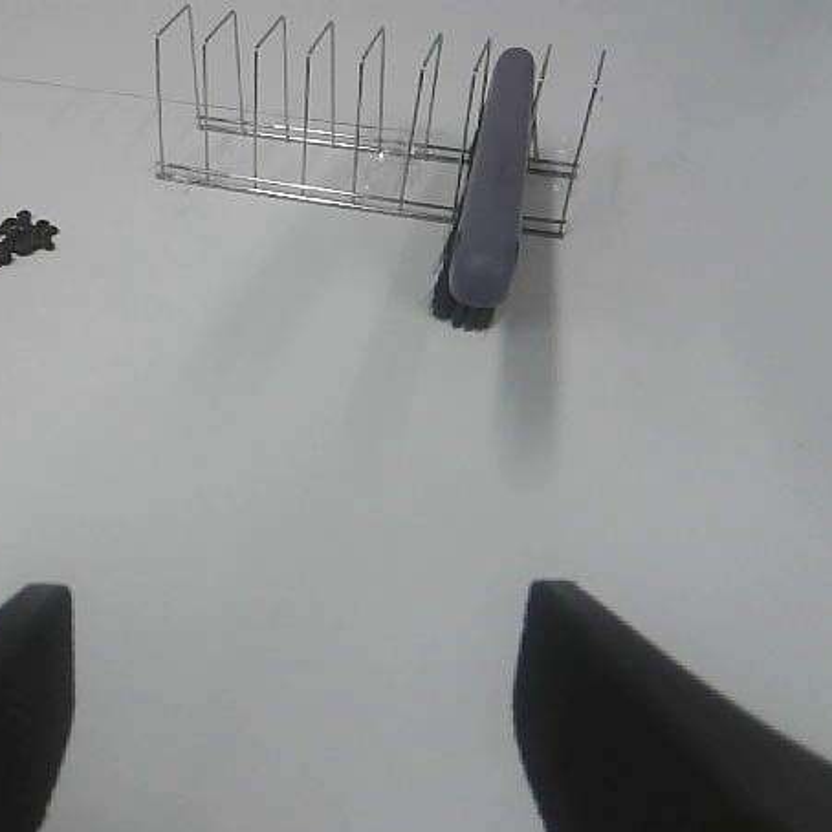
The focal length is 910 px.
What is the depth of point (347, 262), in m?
0.608
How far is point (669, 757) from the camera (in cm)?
8.0
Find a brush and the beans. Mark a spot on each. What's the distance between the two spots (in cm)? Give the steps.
Brush: pixel (490, 184), depth: about 47.2 cm
Beans: pixel (19, 239), depth: about 61.3 cm
Offset across the image: about 28.4 cm
Depth offset = 61.3 - 47.2 = 14.1 cm
Straight-line distance = sqrt(offset across the image^2 + depth offset^2) = sqrt(28.4^2 + 14.1^2) = 31.7 cm
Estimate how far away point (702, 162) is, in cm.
69.9
